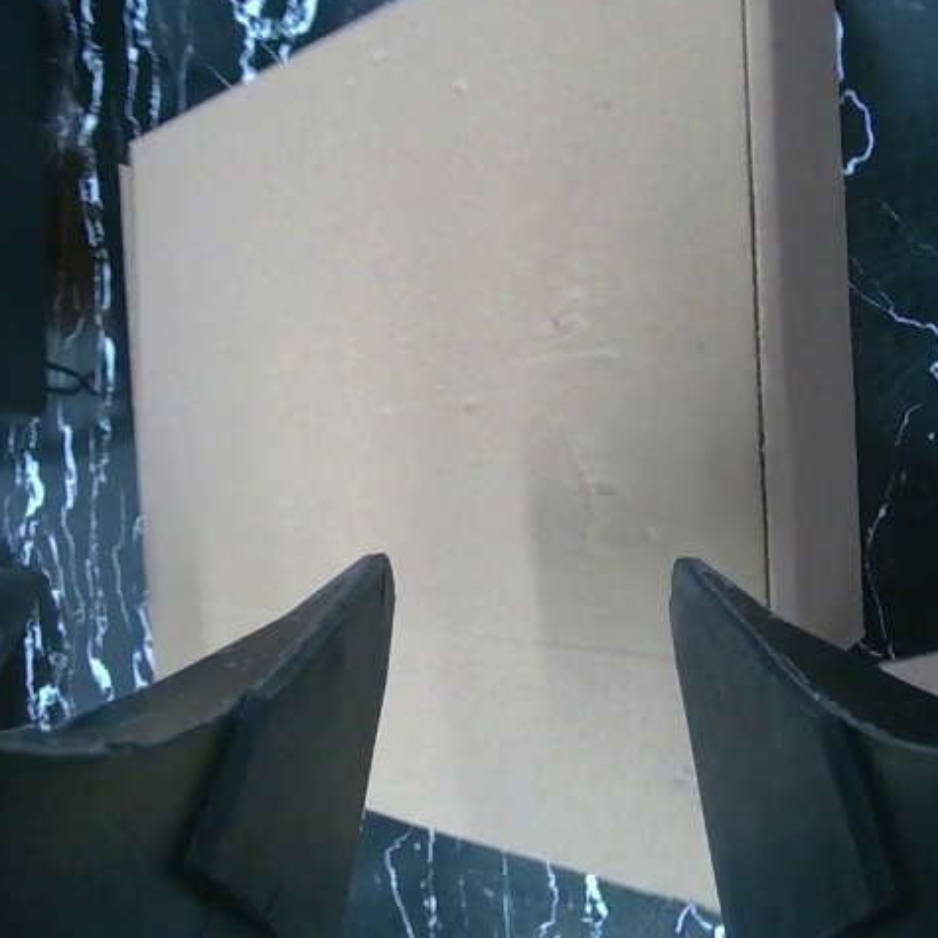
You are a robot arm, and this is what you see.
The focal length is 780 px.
How far ahead along the tool axis is the box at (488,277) from the TCP? Report lengths in inches. Digits only.

3.4

Left or right of the claw is the box?

left

